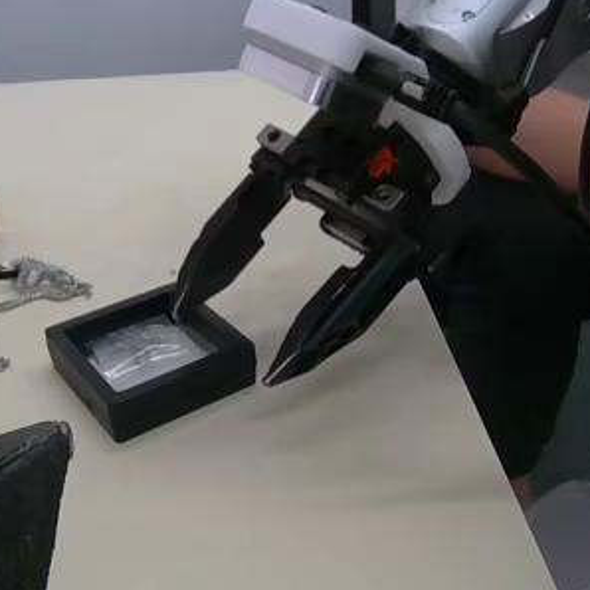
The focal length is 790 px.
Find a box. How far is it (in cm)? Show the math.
Pixel: (224, 367)
Edges: (74, 391), (228, 323)
Apparent size = √((228 − 74)² + (391 − 323)²) = 168 px
True size ≈ 7.1 cm
Depth = focal length × true size / apparent size = 790 × 7.1 / 168 = 33.4 cm
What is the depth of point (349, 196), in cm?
30.9
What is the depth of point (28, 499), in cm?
8.3
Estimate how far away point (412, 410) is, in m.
0.318
